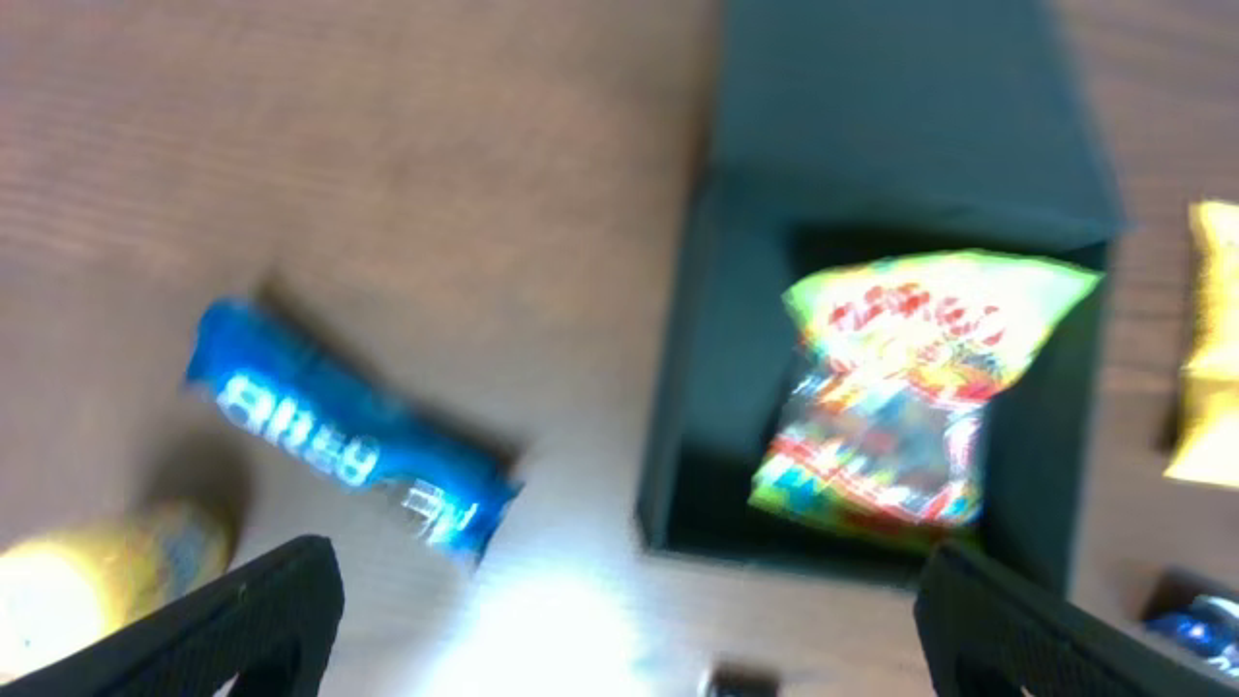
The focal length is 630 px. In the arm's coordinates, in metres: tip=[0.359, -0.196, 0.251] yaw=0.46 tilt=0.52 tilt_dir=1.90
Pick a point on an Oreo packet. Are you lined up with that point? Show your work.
Oreo packet: pixel (281, 388)
Spot straight below the gripper: (586, 434)
Gap right in the image: about -0.149 m
Gap up in the image: about 0.024 m
Image right, in the arm's axes = (cos(yaw), sin(yaw)) = (cos(0.46), sin(0.46)) = (0.896, 0.444)
Image up, in the arm's axes = (-sin(yaw), cos(yaw)) = (-0.444, 0.896)
Move = gap right * image right + gap up * image up = -0.149 * (0.896, 0.444) + 0.024 * (-0.444, 0.896) = (-0.144, -0.045) m
Target = tip + move = (0.359, -0.196) + (-0.144, -0.045) = (0.215, -0.241) m
Length of the move = sqrt((-0.144)^2 + (-0.045)^2) = 0.151 m
Lined up (within 0.02 m)? 0.151 >= 0.02, so no
